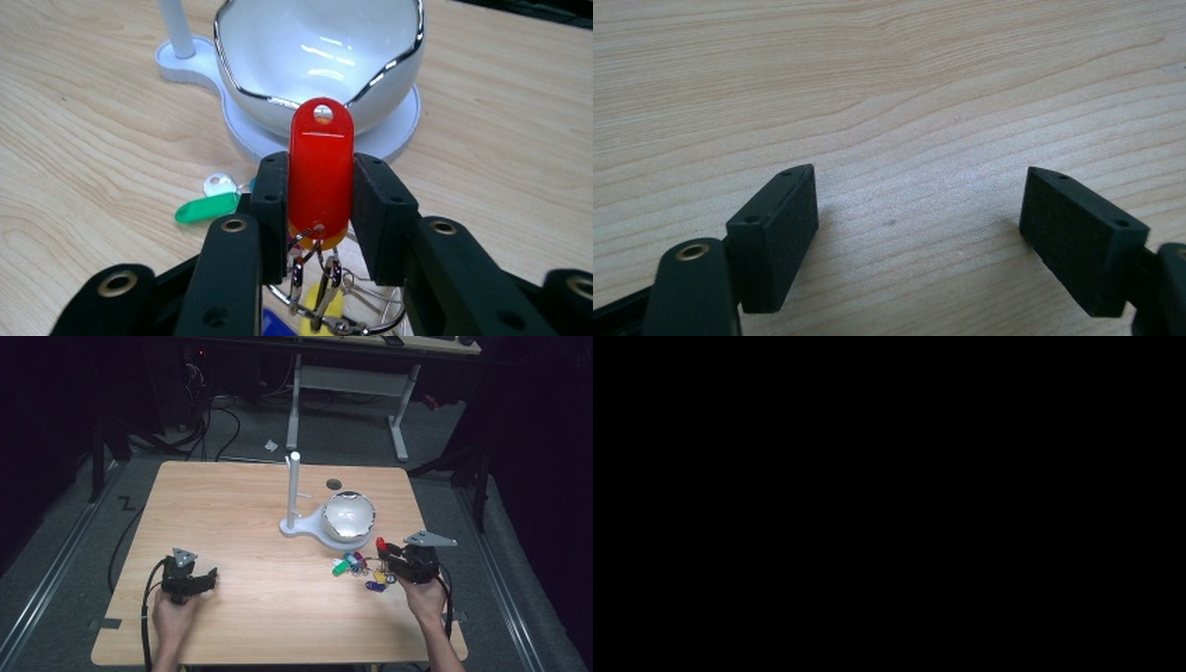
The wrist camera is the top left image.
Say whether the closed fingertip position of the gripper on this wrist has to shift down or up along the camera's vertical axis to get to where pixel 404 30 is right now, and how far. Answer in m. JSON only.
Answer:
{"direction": "up", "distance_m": 0.097}

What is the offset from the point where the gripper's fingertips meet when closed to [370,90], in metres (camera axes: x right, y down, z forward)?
(0.032, -0.048, 0.052)

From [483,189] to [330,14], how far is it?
0.581ft

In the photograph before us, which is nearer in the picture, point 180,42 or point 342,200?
point 342,200

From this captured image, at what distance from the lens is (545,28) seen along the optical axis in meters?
0.340

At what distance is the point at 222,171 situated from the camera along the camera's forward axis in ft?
0.769

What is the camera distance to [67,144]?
254 mm

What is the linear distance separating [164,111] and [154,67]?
0.069 meters

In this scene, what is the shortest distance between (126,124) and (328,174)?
231 millimetres

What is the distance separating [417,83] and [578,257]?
0.180m

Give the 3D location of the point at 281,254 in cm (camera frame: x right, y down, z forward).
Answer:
(-0.4, 2.2, 7.8)

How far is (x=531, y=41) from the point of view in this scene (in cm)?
32.7

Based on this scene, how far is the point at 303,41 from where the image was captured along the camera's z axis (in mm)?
253

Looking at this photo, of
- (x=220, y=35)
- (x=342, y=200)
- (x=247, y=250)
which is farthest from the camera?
(x=220, y=35)

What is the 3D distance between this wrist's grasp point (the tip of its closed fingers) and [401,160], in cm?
14.5

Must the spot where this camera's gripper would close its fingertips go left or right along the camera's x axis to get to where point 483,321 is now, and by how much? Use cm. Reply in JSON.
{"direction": "right", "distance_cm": 2.0}

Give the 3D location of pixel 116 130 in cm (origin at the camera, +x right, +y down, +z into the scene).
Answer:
(-15.5, -3.2, 26.1)

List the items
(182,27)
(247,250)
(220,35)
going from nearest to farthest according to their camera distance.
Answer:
(247,250), (220,35), (182,27)

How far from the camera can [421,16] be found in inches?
6.90

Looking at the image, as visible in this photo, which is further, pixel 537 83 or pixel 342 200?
pixel 537 83

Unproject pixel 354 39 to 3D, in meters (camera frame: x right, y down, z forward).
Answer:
(0.047, -0.102, 0.242)

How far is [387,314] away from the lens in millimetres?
174

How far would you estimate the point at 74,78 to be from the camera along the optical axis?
0.304 m

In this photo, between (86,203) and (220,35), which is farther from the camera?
(86,203)

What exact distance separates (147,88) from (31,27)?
206 millimetres

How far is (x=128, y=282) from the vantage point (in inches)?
2.35

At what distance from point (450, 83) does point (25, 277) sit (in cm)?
36.5
